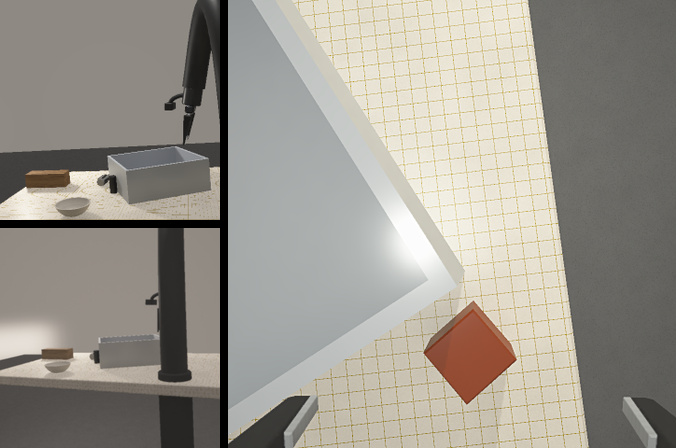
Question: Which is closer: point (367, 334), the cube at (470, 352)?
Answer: point (367, 334)

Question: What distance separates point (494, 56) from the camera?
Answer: roughly 0.214 m

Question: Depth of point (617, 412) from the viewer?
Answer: roughly 0.879 m

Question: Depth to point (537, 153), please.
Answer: roughly 0.208 m

